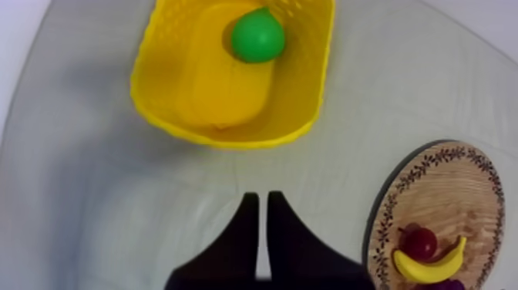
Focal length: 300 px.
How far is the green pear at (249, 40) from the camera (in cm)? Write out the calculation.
Real size ≈ 7.0 cm
Opposite edges: (231, 49), (282, 26)
Size in the image = sqrt((282 - 231)^2 + (49 - 26)^2) = 56 px
Distance = focal length * real size / size in the image = 300 * 7.0 / 56 = 37.5 cm
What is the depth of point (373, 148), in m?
0.42
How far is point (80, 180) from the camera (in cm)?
37.3
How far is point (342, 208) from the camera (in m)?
0.41
